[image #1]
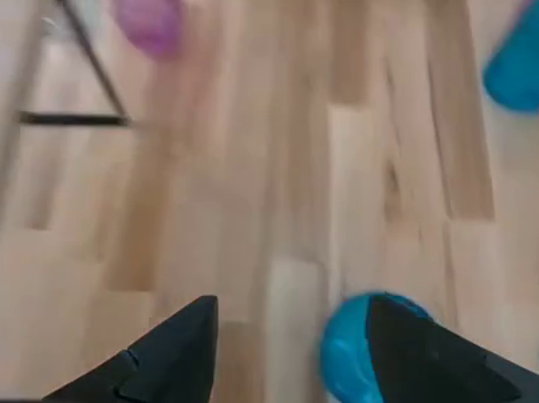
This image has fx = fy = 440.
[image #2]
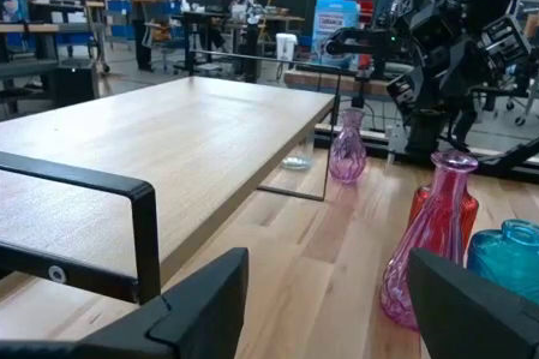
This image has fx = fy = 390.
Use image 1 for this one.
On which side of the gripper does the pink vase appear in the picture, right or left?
left
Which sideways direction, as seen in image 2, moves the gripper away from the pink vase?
left
